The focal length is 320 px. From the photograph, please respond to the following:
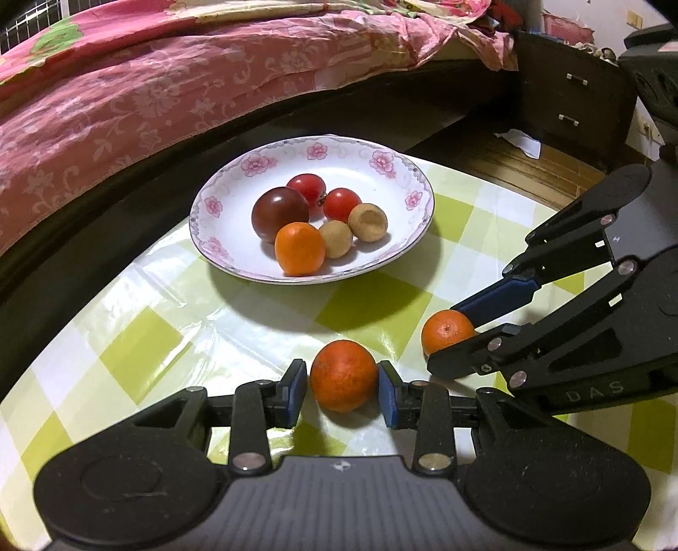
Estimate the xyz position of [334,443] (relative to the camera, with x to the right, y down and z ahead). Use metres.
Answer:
(-0.003, 0.073, 0.142)

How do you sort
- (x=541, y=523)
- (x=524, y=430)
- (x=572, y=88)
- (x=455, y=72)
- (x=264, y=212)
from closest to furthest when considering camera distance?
(x=541, y=523)
(x=524, y=430)
(x=264, y=212)
(x=455, y=72)
(x=572, y=88)

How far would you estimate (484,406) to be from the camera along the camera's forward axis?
0.087 metres

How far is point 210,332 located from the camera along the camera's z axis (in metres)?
0.185

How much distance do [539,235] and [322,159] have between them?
0.204 meters

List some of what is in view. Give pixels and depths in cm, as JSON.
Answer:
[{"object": "redder mandarin", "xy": [343, 375], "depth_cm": 13.7}, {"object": "pink floral quilt", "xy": [170, 85], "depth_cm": 19.3}, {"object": "dark drawer cabinet", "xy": [572, 106], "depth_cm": 82.9}, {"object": "white floral plate", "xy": [382, 170], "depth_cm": 25.8}]

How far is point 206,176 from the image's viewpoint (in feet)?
0.845

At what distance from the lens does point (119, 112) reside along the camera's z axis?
6.75 inches

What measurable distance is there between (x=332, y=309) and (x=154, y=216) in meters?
0.177

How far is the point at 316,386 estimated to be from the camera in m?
0.142

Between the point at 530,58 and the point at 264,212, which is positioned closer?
the point at 264,212

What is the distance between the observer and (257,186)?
10.28 inches

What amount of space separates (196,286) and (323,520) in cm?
19.7

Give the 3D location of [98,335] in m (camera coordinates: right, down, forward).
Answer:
(-0.174, 0.030, 0.177)

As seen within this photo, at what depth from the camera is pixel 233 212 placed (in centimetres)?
23.9

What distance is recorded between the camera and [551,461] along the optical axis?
50 mm

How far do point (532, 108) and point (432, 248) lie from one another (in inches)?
49.62

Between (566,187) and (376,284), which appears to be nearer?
(376,284)
